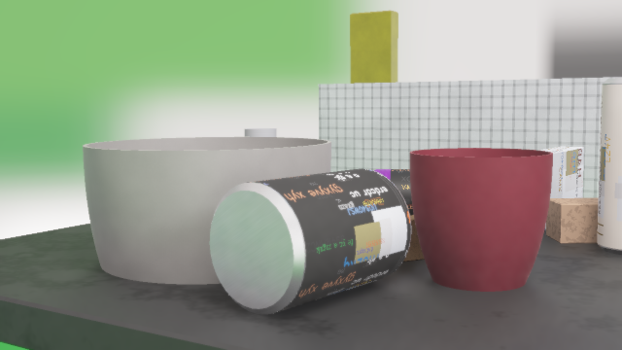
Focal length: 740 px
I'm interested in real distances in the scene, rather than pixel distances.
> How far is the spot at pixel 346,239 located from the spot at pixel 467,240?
About 8.2 centimeters
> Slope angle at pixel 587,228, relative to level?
About 90°
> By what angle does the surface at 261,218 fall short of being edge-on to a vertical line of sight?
About 0°
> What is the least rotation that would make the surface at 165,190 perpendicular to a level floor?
About 3°
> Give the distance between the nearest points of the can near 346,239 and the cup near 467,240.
About 0.8 centimeters
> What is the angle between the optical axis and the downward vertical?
About 84°
